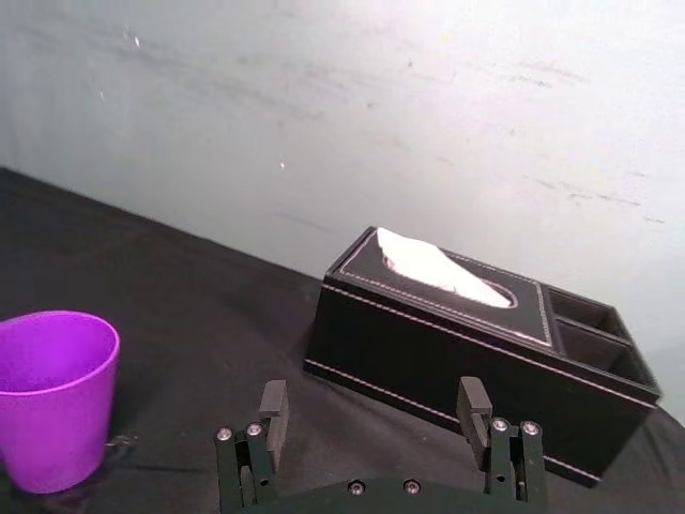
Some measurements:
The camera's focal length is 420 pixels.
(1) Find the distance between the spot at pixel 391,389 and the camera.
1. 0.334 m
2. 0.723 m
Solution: 1. 0.334 m
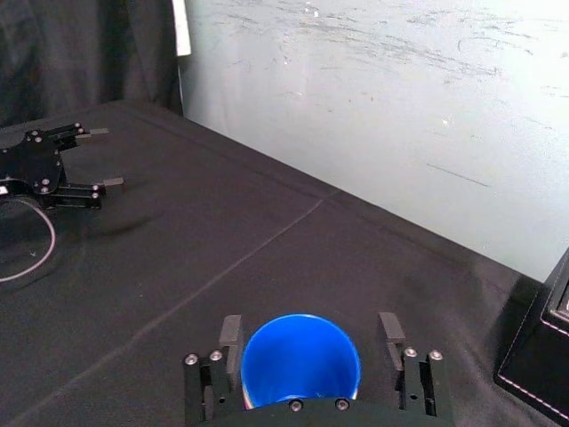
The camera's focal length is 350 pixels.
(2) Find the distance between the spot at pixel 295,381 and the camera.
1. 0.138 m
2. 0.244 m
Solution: 2. 0.244 m
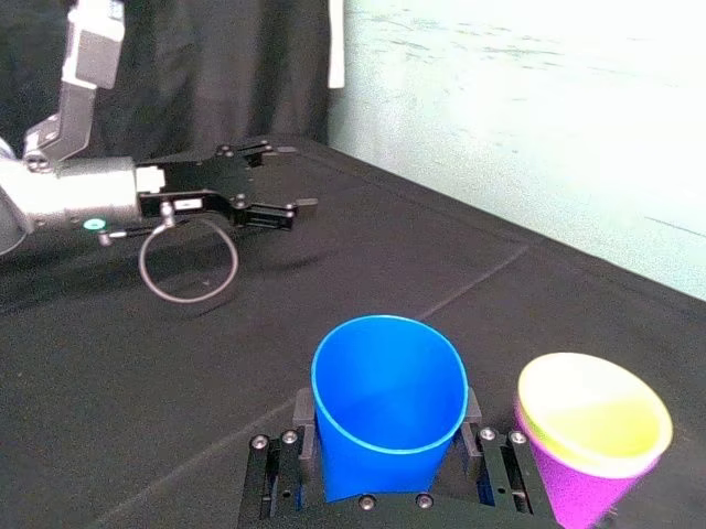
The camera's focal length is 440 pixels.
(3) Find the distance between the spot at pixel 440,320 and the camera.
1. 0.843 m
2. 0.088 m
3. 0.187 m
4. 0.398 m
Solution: 4. 0.398 m
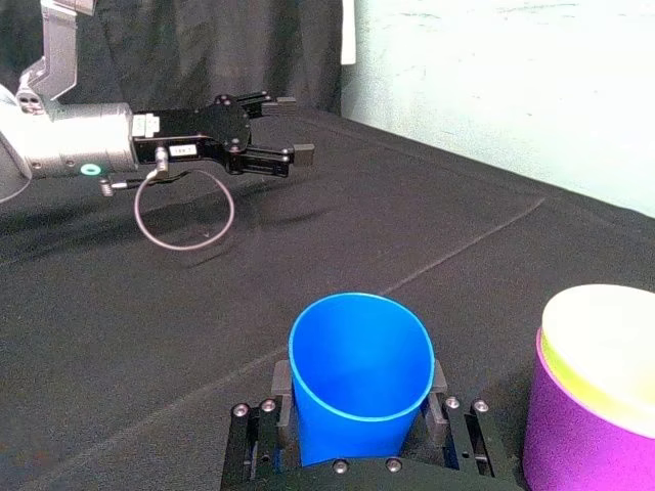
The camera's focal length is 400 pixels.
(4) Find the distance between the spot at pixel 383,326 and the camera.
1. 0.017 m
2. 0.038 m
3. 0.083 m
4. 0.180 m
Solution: 4. 0.180 m
